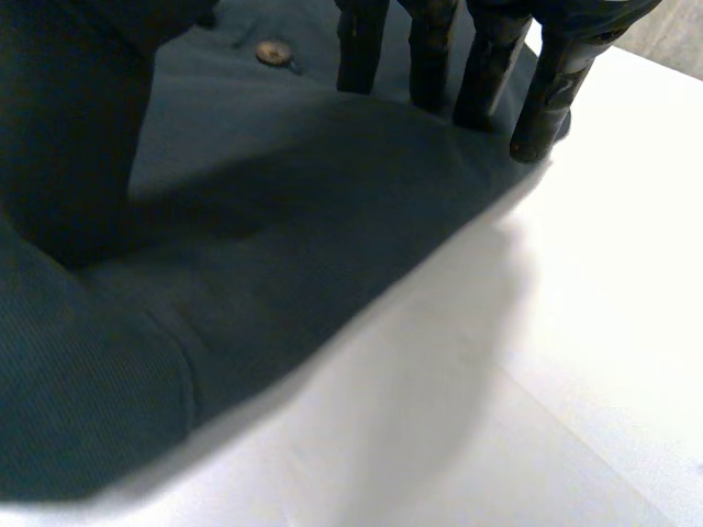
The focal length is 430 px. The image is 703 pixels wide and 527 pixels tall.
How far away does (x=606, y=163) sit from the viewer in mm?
344

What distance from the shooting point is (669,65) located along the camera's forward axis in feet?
1.651

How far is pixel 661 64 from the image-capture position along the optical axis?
0.508m

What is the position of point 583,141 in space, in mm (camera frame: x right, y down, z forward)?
(199, -100, 362)

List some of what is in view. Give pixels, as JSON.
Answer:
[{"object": "cloth", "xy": [275, 242]}]

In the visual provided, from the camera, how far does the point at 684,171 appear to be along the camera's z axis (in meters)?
0.349

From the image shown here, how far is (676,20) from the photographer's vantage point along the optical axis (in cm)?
48.6

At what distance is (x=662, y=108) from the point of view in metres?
0.422

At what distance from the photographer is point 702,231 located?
0.303 meters

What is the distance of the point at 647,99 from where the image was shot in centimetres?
43.3

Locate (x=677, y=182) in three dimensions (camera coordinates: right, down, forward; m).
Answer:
(0.259, -0.061, 0.337)
